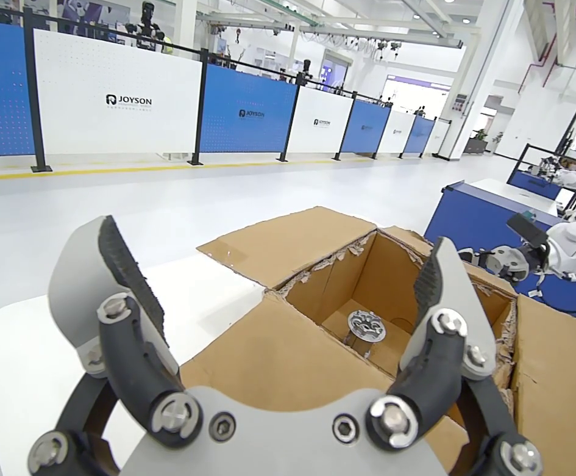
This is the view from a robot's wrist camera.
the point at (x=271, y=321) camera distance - 26.8 centimetres
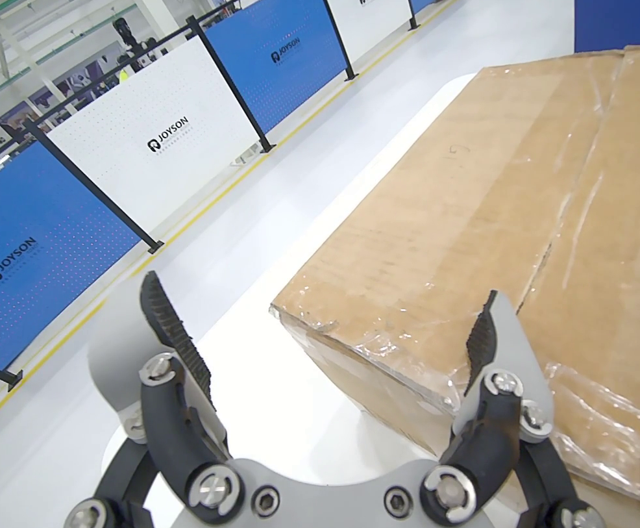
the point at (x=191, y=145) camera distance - 269.0 centimetres
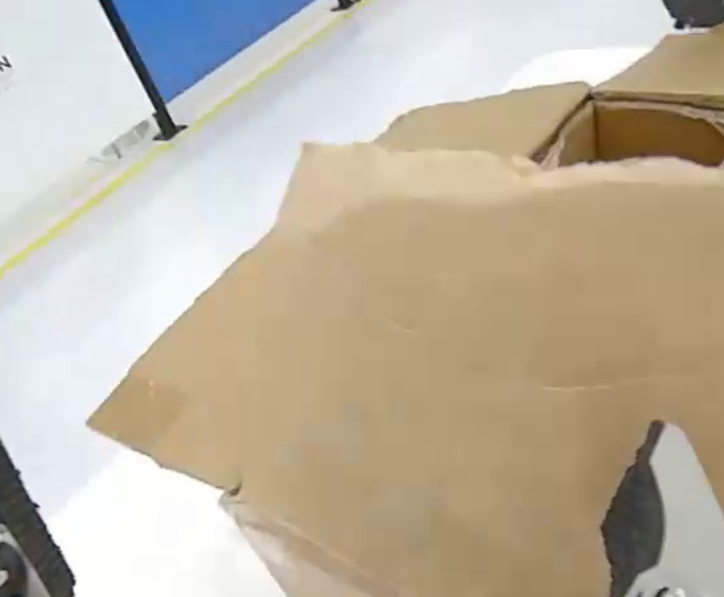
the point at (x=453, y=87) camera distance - 267.0 centimetres
